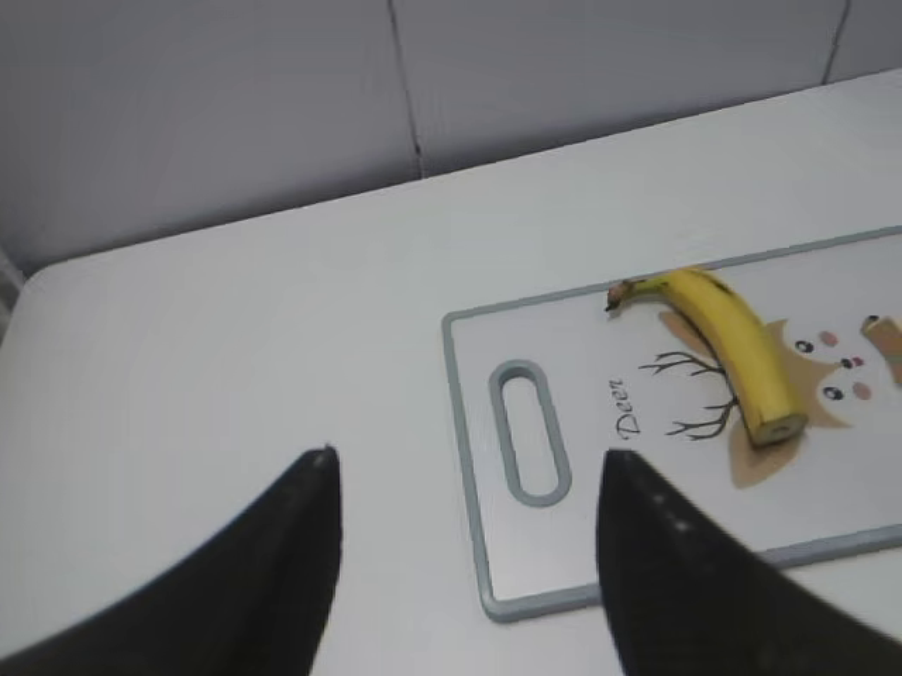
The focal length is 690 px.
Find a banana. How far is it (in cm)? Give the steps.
Pixel: (743, 345)
Opposite edges: (649, 279), (805, 425)
Apparent size = √((805 − 649)² + (425 − 279)²) = 214 px
Real size ≈ 14.3 cm
Distance from the camera = focal length × real size / apparent size = 690 × 14.3 / 214 = 46.1 cm
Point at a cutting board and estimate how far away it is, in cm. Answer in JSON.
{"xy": [558, 380], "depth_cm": 48.0}
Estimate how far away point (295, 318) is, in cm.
56.1
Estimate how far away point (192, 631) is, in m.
0.068
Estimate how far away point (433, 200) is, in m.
0.633
